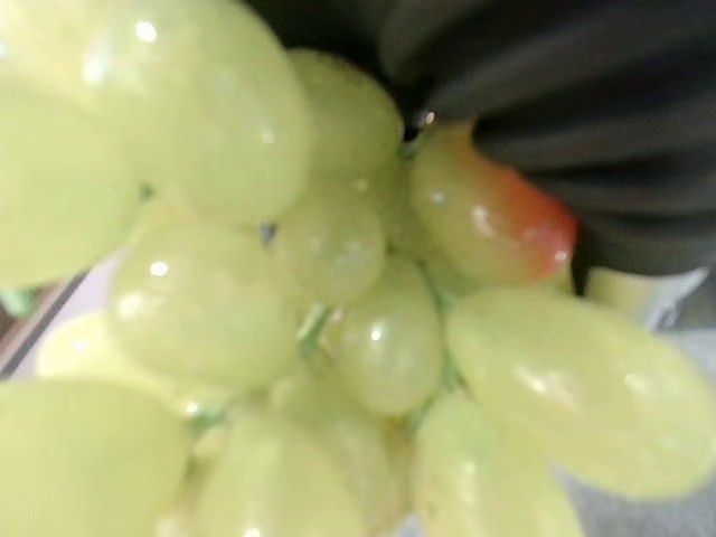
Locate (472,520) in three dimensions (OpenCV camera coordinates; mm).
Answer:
(29, 62, 94)

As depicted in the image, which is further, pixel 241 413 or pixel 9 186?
pixel 241 413

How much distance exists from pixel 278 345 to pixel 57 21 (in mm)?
83

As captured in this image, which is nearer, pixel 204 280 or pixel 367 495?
pixel 204 280

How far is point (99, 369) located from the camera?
0.330 feet

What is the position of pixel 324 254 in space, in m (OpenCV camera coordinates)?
(-0.012, -0.011, 0.098)

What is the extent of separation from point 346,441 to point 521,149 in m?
0.09

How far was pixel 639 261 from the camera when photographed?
83 millimetres

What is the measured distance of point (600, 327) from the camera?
0.09 metres

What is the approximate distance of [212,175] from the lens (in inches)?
3.15

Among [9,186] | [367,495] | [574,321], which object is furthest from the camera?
[367,495]

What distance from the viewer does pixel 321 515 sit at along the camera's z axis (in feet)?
0.29

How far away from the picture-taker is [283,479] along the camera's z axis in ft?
0.29

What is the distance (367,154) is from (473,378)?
2.70 inches

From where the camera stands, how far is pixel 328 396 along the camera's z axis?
0.363 ft

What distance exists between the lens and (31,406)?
0.258ft

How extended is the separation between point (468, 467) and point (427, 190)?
0.252ft

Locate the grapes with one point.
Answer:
(336,337)
